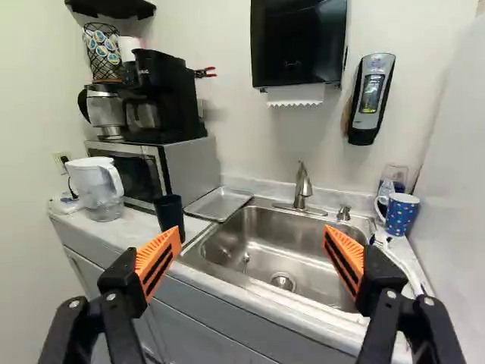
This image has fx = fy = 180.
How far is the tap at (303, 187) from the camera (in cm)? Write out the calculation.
Actual size ~ 17.9 cm
Edges: (301, 208), (306, 169)
Apparent size = sqrt((306 - 301)**2 + (208 - 169)**2) = 39 px
Distance = focal length * actual size / apparent size = 180 * 17.9 / 39 = 82.6 cm
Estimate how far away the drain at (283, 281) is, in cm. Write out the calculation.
Actual size ~ 9.5 cm
Edges: (271, 277), (295, 285)
Apparent size = sqrt((295 - 271)**2 + (285 - 277)**2) = 25 px
Distance = focal length * actual size / apparent size = 180 * 9.5 / 25 = 68.4 cm
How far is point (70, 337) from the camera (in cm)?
8.2
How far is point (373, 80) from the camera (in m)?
0.582
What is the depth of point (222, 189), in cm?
102.3
